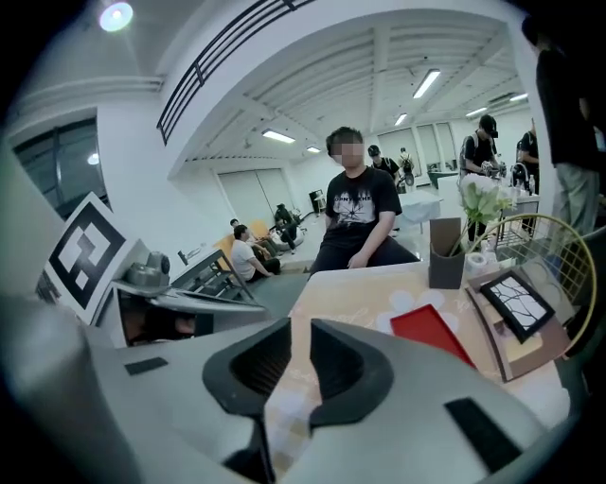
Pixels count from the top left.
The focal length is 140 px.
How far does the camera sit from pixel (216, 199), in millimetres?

2911

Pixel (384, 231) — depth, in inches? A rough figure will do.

28

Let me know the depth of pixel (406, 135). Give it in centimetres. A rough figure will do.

380

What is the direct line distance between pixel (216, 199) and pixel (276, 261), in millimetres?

2168

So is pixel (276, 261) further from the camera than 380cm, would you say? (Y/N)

N.

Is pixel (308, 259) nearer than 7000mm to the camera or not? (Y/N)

Y.

